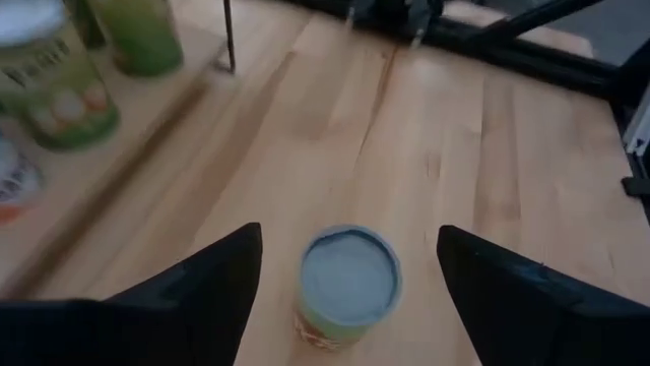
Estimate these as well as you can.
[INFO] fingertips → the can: 10.2 centimeters
